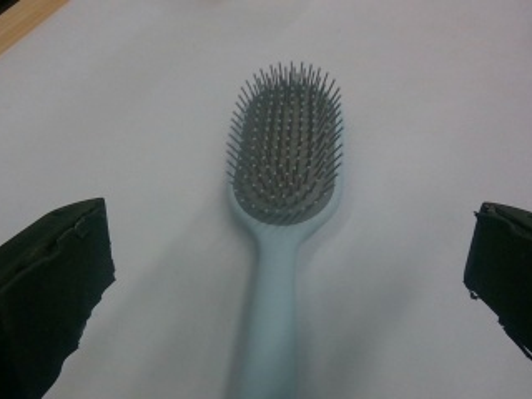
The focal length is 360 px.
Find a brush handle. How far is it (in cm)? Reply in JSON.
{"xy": [268, 381], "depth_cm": 16.6}
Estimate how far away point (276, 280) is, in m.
0.191
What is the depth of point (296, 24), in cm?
30.8
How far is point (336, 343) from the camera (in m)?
0.193
